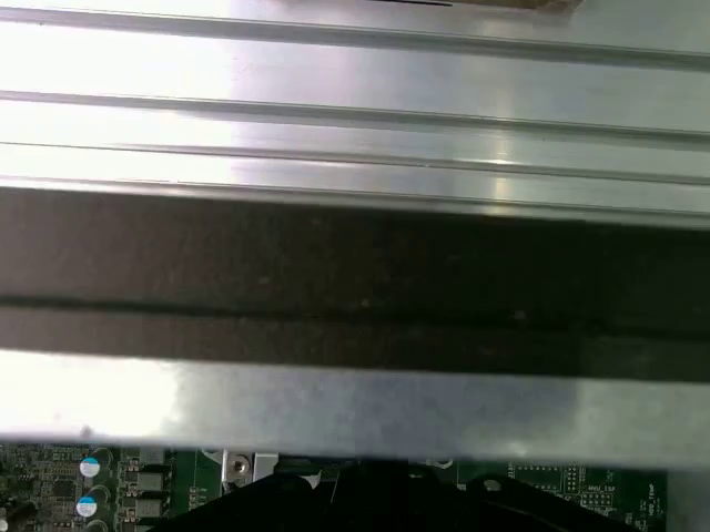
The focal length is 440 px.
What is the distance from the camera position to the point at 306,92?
210 mm

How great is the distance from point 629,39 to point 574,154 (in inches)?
2.47

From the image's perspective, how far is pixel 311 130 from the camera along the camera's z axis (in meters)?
0.211

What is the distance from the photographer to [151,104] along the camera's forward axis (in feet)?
0.683

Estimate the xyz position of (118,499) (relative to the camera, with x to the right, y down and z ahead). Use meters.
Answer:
(-0.094, 0.092, 0.175)

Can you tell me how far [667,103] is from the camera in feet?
0.706

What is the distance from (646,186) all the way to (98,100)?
0.271 meters

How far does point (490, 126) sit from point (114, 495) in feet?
0.761

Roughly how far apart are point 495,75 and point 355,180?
85 mm

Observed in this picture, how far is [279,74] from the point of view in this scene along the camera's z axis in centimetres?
20.9

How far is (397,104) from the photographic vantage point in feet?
0.694

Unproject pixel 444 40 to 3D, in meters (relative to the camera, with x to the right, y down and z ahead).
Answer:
(0.044, -0.111, 0.211)

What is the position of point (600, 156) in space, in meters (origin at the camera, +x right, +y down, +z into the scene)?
(0.122, -0.056, 0.216)

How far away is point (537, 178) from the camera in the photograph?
216mm

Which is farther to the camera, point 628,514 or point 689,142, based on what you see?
point 689,142

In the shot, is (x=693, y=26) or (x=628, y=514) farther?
(x=693, y=26)

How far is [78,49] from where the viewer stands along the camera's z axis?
0.677ft

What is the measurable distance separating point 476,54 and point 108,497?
254 millimetres

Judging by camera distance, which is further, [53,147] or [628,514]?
[53,147]

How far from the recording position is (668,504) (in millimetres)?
197

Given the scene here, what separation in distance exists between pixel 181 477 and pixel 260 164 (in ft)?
0.463
